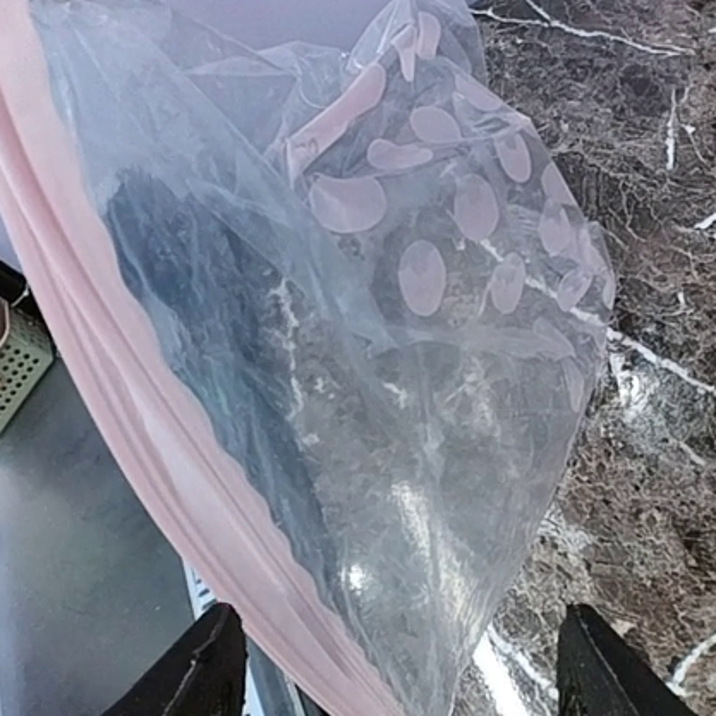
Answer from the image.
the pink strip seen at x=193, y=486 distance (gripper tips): 0.044 m
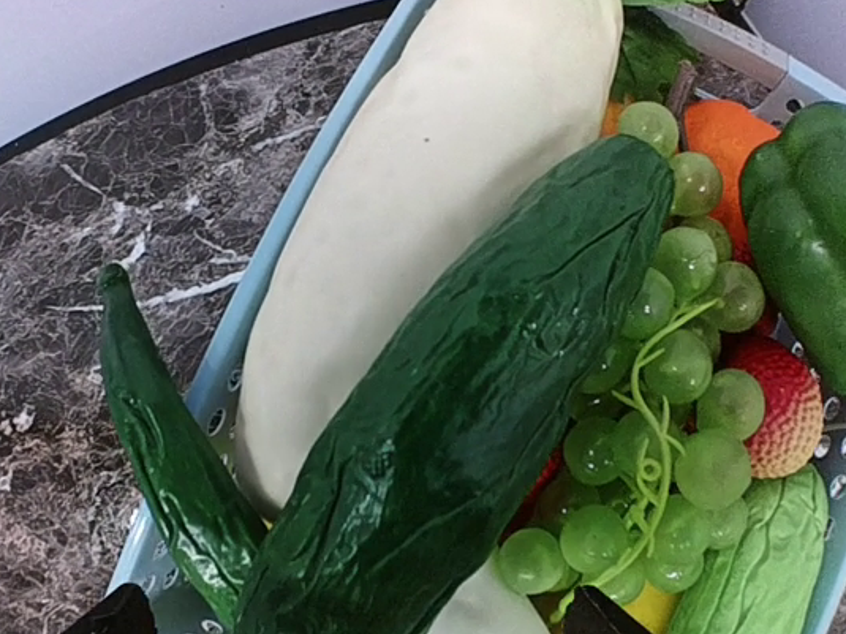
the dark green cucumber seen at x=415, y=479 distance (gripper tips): 0.030 m
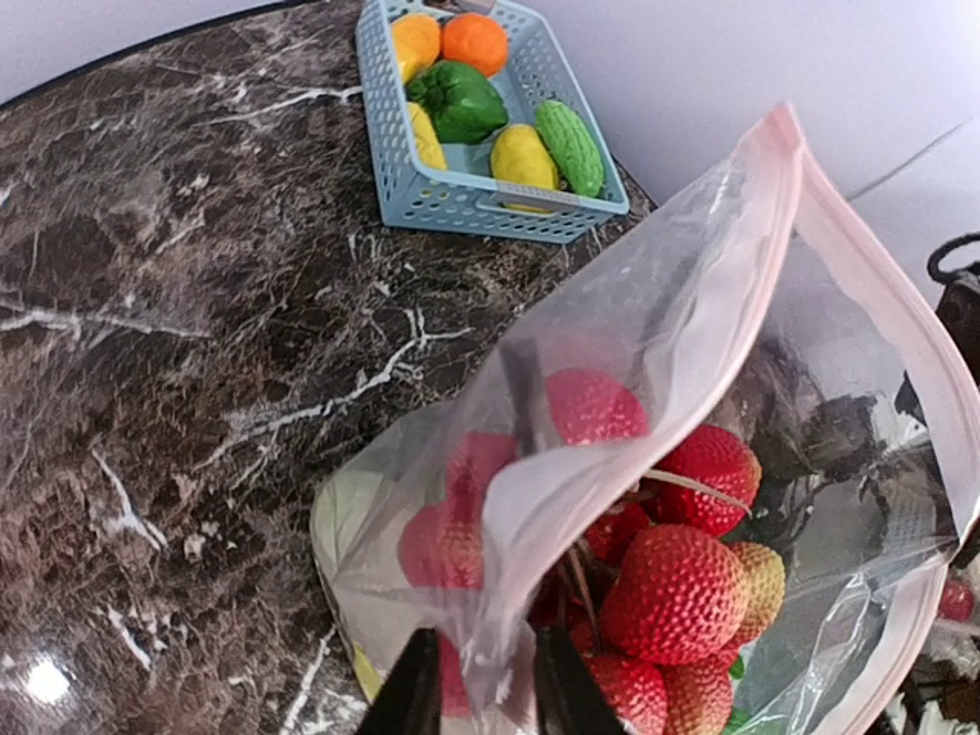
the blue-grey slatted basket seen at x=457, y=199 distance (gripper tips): 0.342 m
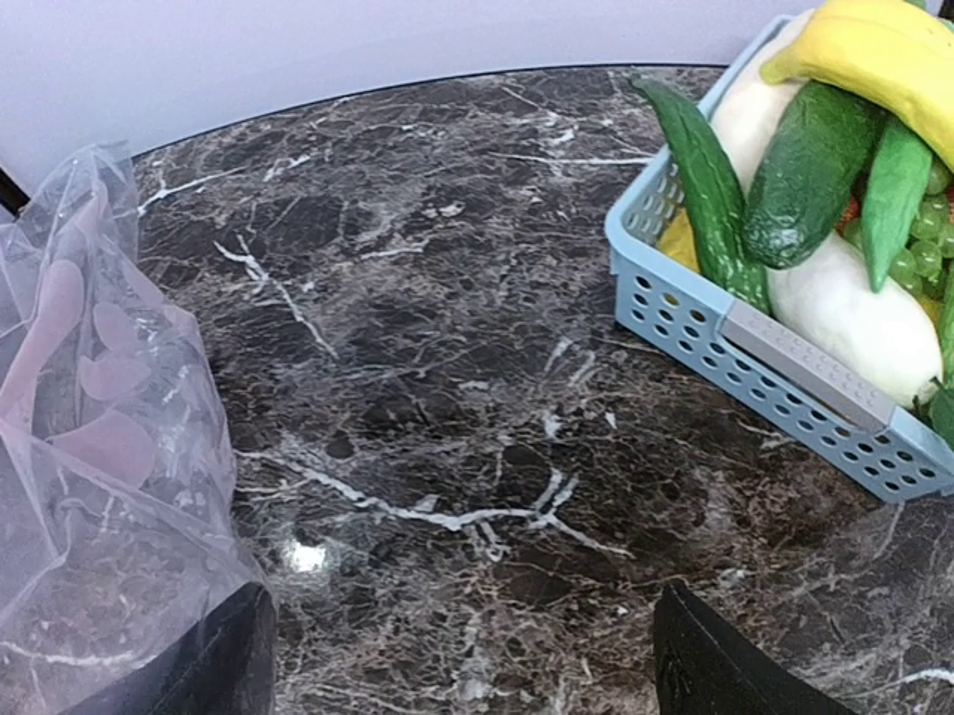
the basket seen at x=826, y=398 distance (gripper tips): 0.161 m
